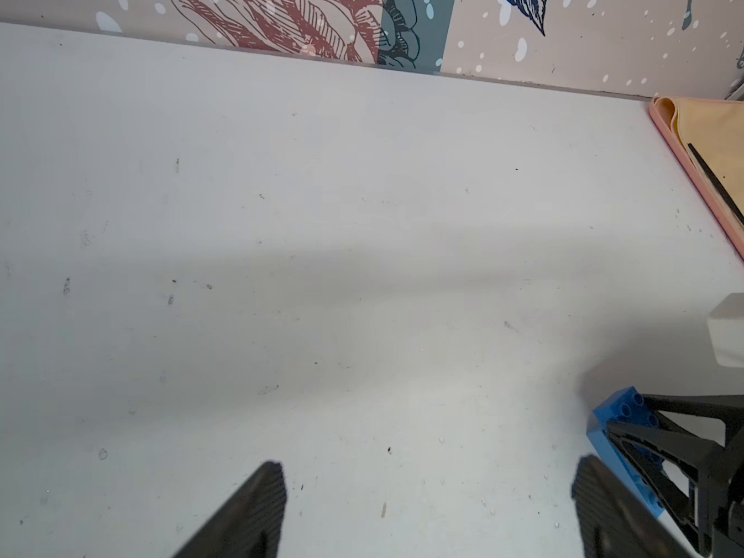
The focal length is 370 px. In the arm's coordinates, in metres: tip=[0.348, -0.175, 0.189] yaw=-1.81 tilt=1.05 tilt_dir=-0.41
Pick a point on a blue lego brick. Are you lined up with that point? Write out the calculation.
Blue lego brick: pixel (625, 406)
Going straight down, the gripper lands at: (349, 494)
Gap right in the picture ≈ 0.185 m
Gap up in the picture ≈ 0.050 m
Picture right, in the arm's axes = (cos(yaw), sin(yaw)) = (cos(-1.81), sin(-1.81)) = (-0.237, -0.972)
Picture up, in the arm's axes = (-sin(yaw), cos(yaw)) = (0.972, -0.237)
Move = gap right · picture right + gap up · picture up = 0.185 · (-0.237, -0.972) + 0.050 · (0.972, -0.237) = (0.005, -0.192) m
Target = tip + move = (0.348, -0.175) + (0.005, -0.192) = (0.353, -0.367) m
Distance to move = √(0.005² + (-0.192)²) = 0.192 m
Lined up (within 0.02 m)? 0.192 ≥ 0.02, so no
